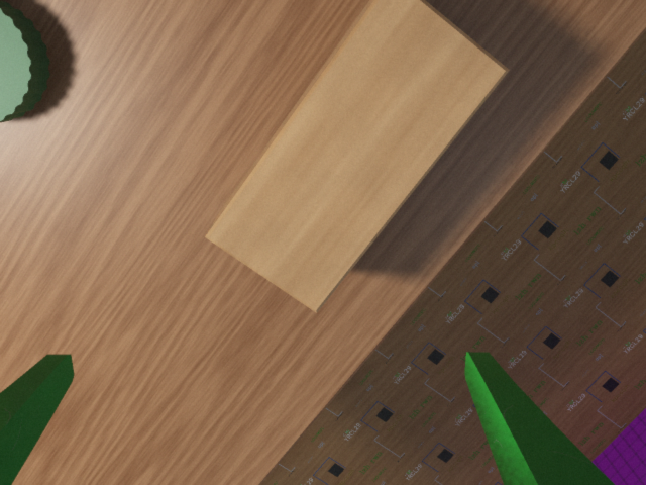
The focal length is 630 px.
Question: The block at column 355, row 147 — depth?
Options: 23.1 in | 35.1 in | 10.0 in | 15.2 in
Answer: 10.0 in

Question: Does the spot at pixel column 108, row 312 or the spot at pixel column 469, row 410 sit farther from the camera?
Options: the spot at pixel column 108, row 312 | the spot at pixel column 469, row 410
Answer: the spot at pixel column 469, row 410

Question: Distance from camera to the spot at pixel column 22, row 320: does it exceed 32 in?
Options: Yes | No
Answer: No

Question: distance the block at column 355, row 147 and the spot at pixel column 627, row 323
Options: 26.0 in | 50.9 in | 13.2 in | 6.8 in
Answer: 50.9 in

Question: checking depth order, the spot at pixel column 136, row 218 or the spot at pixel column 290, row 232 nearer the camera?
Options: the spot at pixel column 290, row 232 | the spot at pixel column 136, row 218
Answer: the spot at pixel column 290, row 232

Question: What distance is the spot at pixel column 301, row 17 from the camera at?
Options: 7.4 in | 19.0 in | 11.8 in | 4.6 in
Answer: 11.8 in

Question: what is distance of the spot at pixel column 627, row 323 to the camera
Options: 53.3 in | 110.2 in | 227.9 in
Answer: 53.3 in

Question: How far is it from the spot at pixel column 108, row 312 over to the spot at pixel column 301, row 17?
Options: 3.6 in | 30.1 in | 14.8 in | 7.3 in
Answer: 7.3 in

